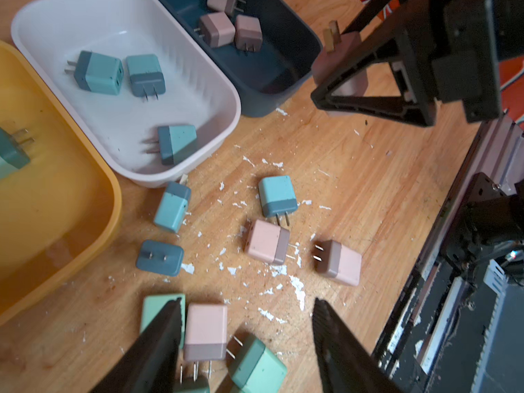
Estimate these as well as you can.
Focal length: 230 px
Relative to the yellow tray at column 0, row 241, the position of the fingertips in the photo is lower.
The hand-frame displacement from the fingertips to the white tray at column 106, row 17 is 7.4 inches to the left, 5.1 inches up and 12.2 inches forward.
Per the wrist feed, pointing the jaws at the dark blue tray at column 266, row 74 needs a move up.
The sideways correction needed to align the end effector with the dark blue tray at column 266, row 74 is 1.5 inches to the right.
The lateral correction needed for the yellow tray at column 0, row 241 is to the left.
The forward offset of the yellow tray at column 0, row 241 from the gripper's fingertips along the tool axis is 4.6 inches.
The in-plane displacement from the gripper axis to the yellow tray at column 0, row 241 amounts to 9.6 inches to the left and 2.7 inches down.
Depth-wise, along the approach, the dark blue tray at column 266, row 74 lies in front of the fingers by 13.9 inches.
